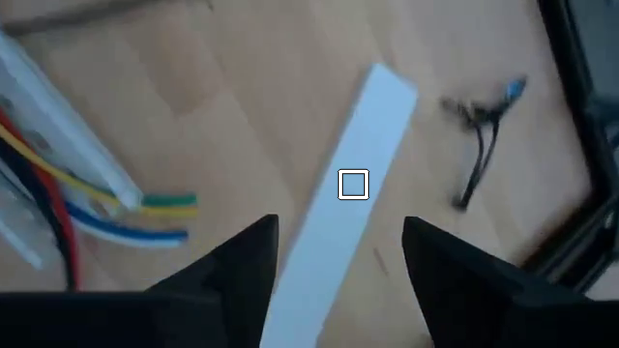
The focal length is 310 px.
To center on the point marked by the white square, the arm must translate right.
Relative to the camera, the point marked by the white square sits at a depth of 0.26 m.
